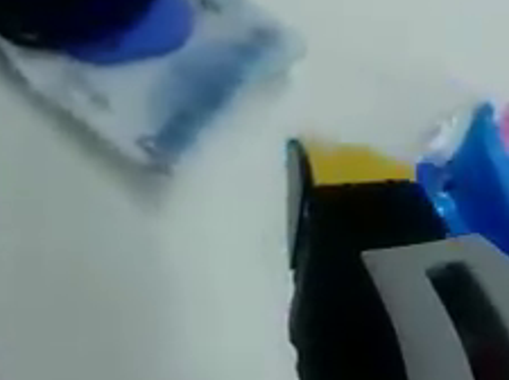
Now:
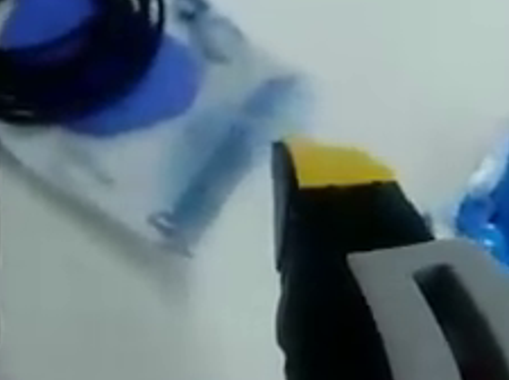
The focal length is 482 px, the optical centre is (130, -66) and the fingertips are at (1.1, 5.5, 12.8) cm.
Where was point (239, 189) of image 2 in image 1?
[219, 121]
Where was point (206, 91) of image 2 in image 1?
[199, 34]
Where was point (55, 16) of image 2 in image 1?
out of view
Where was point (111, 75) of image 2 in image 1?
[114, 11]
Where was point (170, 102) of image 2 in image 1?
[165, 41]
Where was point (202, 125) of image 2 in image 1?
[191, 63]
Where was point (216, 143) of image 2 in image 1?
[202, 80]
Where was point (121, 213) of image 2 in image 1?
[112, 134]
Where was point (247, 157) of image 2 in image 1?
[230, 97]
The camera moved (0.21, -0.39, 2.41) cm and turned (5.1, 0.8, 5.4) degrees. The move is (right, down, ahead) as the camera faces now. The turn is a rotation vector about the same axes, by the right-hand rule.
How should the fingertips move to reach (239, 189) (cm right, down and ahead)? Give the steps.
Same point in image 1: (219, 121)
Lens distortion: too large to triangulate
Depth ~ 17.9 cm
Right of the camera ~ 4.6 cm
Down from the camera ~ 10.7 cm
From the fingertips = (right, down, depth) - fingertips = (4.6, 10.7, 17.9) - (1.1, 5.5, 12.8) = (3.5, 5.2, 5.1) cm
Would the fingertips close on that exact spot? no
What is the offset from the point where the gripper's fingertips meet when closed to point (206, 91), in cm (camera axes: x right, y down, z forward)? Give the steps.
Same point in image 1: (199, 34)
Lens distortion: too large to triangulate
Depth ~ 21.0 cm
Right of the camera ~ 3.5 cm
Down from the camera ~ 7.2 cm
From the fingertips = (right, down, depth) - fingertips = (3.5, 7.2, 21.0) - (1.1, 5.5, 12.8) = (2.4, 1.7, 8.2) cm
Would the fingertips close on that exact spot? no
